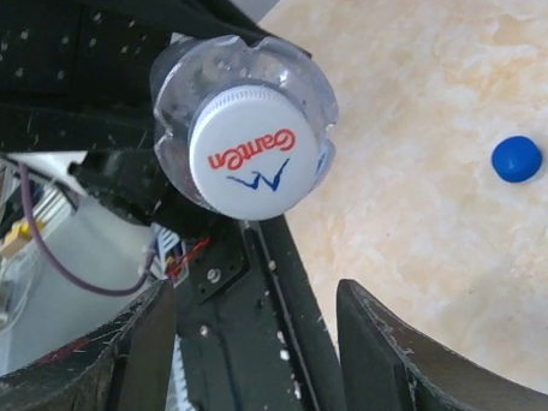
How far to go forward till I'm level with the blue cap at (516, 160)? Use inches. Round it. About 7 inches
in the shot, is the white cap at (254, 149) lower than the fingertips No
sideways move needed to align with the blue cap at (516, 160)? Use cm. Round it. Right 17 centimeters
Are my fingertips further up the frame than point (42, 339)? Yes
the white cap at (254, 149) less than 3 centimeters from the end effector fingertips No
